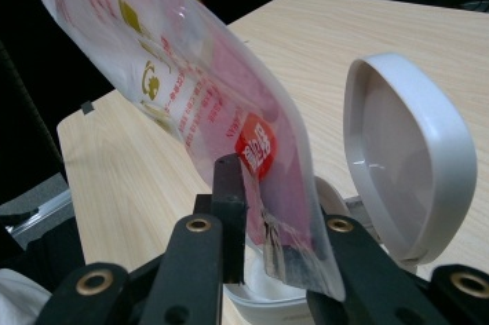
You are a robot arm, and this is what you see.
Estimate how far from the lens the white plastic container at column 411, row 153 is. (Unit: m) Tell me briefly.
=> About 0.119 m.
